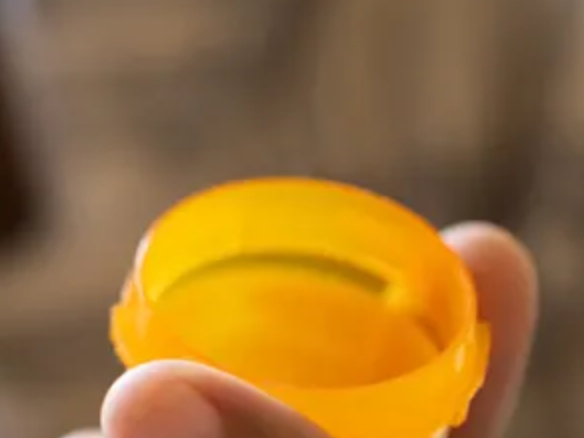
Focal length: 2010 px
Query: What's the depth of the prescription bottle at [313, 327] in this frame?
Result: It's about 18.7 cm away.
